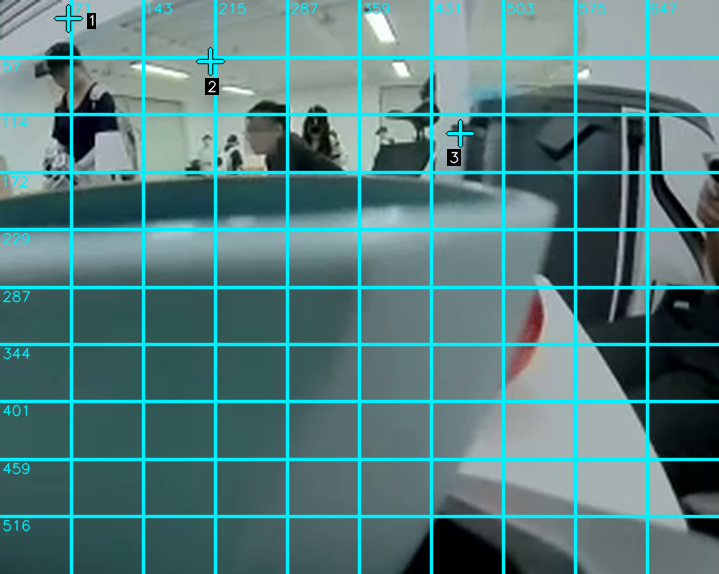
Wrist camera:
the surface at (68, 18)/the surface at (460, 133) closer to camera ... The surface at (460, 133).
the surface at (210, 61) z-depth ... 4.69 metres.
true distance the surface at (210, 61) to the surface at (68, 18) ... 2.24 metres.
